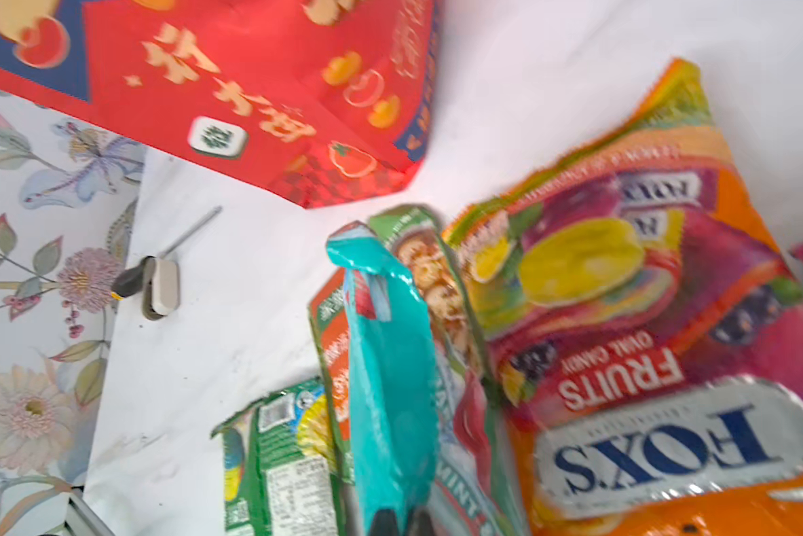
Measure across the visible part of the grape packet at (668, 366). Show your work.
Physical size ≈ 12.0 cm
Endpoints: (517, 457), (800, 289)
Size in pixels = √((800 - 517)² + (457 - 289)²) = 329 px
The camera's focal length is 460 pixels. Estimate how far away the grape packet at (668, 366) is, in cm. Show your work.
Depth = focal length × physical size / size in pixels = 460 × 12.0 / 329 = 16.8 cm
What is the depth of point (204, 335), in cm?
46.6
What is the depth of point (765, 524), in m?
0.155
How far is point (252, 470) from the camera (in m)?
0.317
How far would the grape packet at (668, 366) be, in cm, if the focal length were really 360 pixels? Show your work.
Depth = focal length × physical size / size in pixels = 360 × 12.0 / 329 = 13.1 cm
